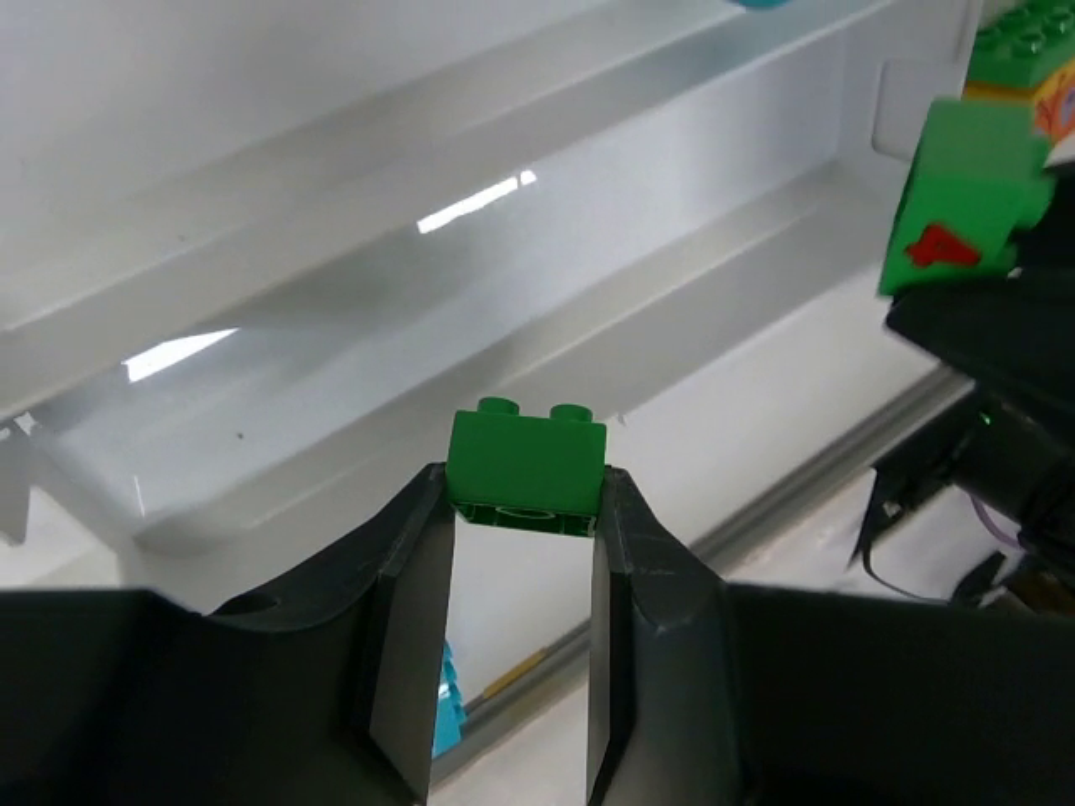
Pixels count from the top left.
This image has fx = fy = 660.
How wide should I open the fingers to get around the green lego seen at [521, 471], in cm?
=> approximately 3.1 cm
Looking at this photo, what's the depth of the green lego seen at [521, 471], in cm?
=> approximately 13.3 cm
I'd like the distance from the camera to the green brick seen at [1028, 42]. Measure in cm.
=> approximately 23.8 cm
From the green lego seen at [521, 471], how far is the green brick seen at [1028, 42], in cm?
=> approximately 25.6 cm
